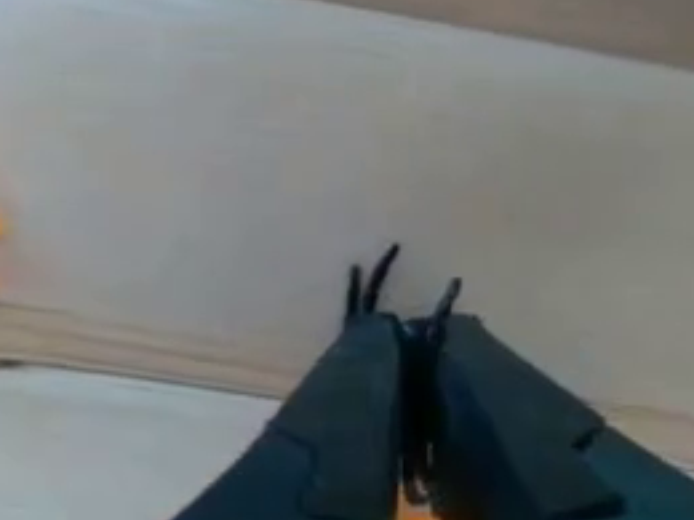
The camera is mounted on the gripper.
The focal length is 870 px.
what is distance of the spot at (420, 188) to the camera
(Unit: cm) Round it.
10 cm
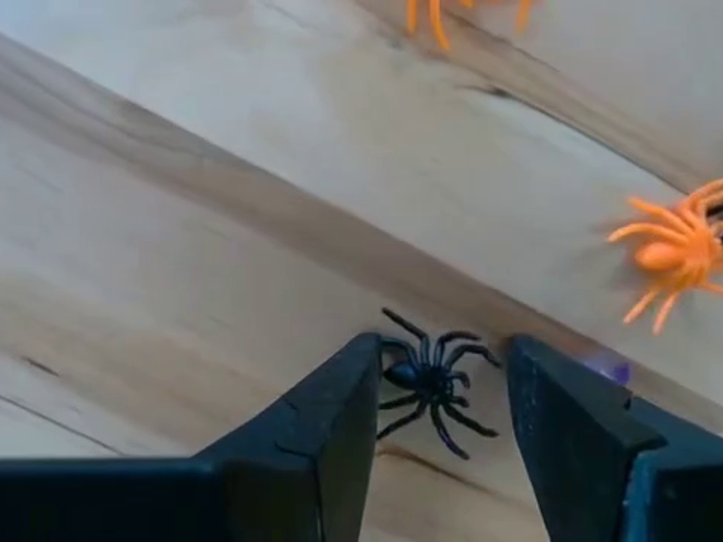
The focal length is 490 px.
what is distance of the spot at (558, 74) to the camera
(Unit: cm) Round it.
9 cm
